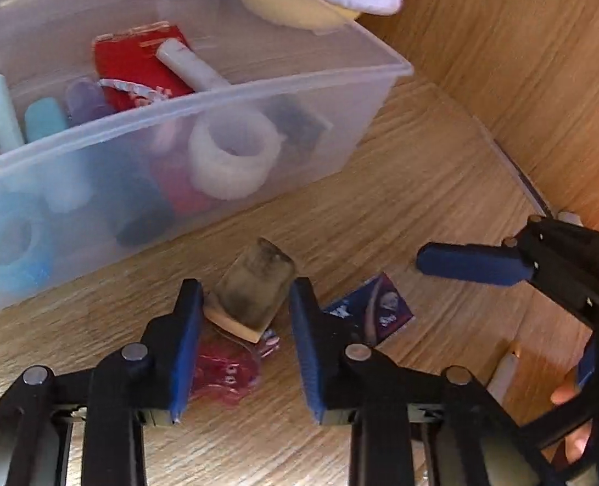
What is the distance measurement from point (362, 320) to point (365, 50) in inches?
4.72

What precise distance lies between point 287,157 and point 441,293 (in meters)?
0.11

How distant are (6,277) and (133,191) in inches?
2.27

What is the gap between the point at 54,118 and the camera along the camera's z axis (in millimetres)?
124

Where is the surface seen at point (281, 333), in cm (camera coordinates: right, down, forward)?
(-0.6, 3.6, 13.2)

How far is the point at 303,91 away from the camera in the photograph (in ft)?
0.32

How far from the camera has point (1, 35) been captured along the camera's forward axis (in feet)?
0.35

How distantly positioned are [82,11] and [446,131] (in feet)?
0.92

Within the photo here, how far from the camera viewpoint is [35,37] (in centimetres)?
12.6

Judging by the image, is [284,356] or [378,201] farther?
[378,201]

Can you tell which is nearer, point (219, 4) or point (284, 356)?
point (284, 356)

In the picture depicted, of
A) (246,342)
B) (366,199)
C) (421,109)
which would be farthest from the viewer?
(421,109)

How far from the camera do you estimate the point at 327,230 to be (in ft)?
0.54

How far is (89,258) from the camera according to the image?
109 millimetres

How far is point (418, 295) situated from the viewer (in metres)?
0.16

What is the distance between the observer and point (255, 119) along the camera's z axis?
9.7 centimetres

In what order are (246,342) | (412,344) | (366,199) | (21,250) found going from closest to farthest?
(21,250)
(246,342)
(412,344)
(366,199)

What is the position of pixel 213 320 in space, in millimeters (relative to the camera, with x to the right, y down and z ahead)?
(-31, 29, 119)

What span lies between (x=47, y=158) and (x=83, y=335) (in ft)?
0.25

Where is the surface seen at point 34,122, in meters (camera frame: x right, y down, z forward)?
(-0.130, -0.057, 0.121)

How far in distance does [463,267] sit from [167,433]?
0.14m

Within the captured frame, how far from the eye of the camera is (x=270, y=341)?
0.13m

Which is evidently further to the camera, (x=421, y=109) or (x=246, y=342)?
(x=421, y=109)
